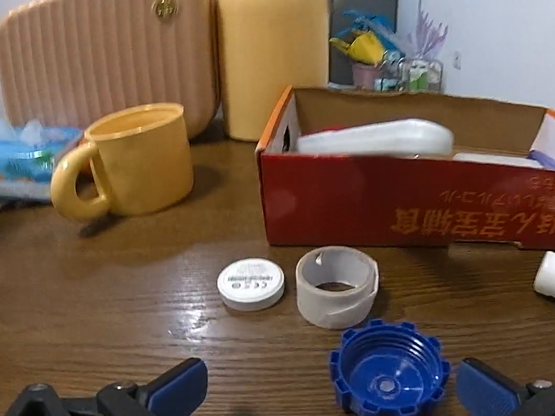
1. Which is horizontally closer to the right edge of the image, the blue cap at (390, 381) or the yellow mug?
The blue cap
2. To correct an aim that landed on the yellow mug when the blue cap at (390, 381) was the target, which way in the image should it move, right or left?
Right
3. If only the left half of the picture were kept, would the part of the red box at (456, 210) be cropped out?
Yes
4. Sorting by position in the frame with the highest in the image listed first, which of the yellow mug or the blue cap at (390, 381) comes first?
The yellow mug
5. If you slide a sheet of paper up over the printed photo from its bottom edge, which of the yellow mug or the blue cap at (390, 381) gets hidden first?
The blue cap
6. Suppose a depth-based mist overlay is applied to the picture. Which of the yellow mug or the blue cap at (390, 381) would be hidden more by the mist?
The yellow mug
